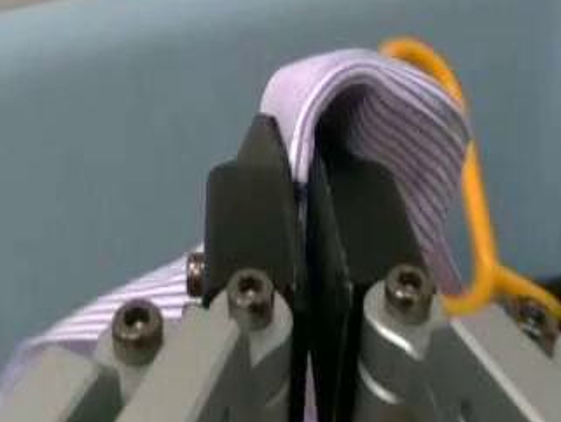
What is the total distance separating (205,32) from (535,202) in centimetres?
48.9

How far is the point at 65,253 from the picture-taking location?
0.589 m

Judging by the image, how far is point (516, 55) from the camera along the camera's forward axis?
2.332 feet

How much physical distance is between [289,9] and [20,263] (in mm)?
346

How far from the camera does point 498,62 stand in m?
0.705

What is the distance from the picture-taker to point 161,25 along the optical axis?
21.84 inches

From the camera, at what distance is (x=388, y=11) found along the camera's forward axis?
63.1cm

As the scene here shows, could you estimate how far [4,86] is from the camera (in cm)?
51.4

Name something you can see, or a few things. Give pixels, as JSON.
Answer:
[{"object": "lilac striped shirt", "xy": [388, 119]}, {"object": "yellow hanger", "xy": [476, 207]}]

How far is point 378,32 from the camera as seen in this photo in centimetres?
63.4

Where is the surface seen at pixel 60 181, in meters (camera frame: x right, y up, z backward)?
(-0.227, 0.023, -0.564)

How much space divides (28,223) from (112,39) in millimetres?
167

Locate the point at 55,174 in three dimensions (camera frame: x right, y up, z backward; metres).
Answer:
(-0.231, 0.028, -0.560)

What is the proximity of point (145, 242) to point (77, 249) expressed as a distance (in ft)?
0.240

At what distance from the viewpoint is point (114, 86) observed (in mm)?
555
